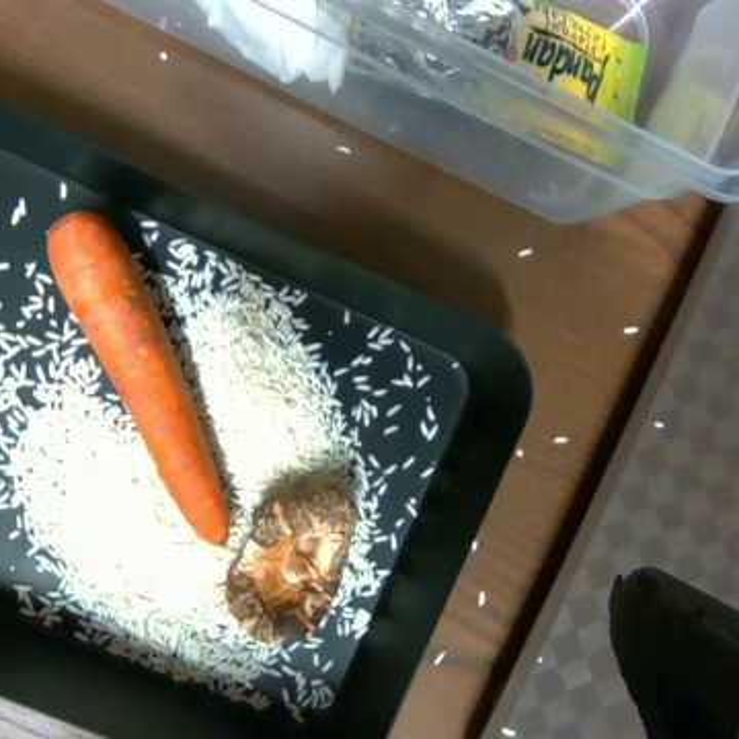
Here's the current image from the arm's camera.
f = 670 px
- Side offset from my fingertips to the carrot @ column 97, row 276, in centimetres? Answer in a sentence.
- Centering the tool tip on the carrot @ column 97, row 276 calls for a sideways translation of 7.2 cm to the left.
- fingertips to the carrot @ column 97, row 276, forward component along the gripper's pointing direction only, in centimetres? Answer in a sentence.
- The along-axis distance from the fingertips to the carrot @ column 97, row 276 works out to 15.8 cm.
